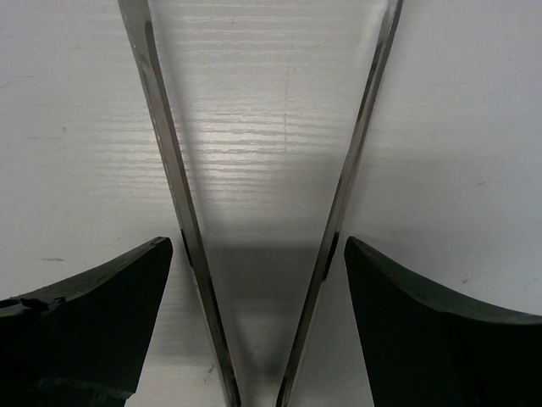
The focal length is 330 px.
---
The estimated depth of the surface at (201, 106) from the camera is fifteen centimetres.
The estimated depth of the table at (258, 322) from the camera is sixteen centimetres.
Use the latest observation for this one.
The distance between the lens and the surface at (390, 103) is fifteen centimetres.
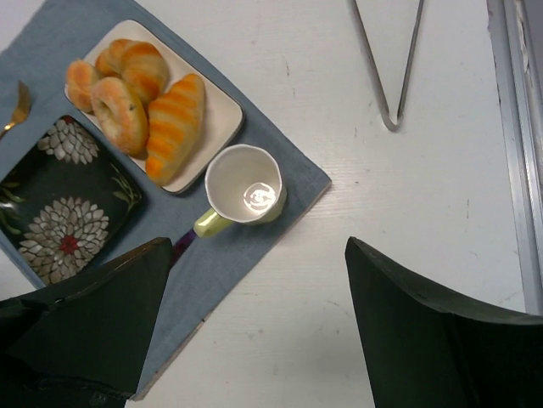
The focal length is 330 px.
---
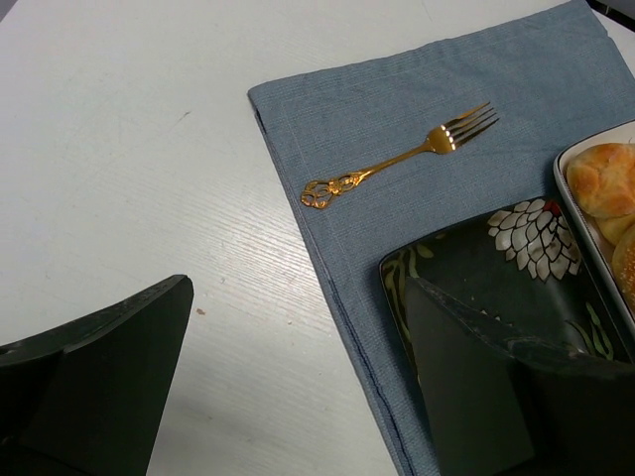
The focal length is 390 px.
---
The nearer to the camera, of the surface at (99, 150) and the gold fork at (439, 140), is the surface at (99, 150).
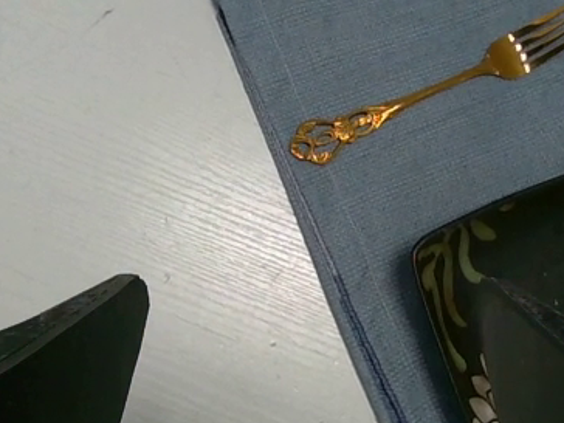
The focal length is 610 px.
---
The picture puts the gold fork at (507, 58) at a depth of thirty-seven centimetres.
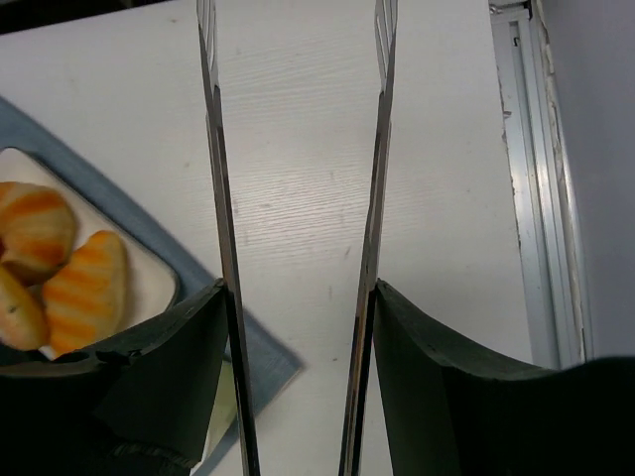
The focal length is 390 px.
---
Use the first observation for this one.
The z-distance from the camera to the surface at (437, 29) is fifteen centimetres.
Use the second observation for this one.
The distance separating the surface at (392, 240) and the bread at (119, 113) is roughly thirty-eight centimetres.
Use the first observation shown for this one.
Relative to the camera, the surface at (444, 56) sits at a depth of fifteen centimetres.
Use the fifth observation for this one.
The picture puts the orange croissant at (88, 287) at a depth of thirty-seven centimetres.
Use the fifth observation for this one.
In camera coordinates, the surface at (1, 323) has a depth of thirty-five centimetres.
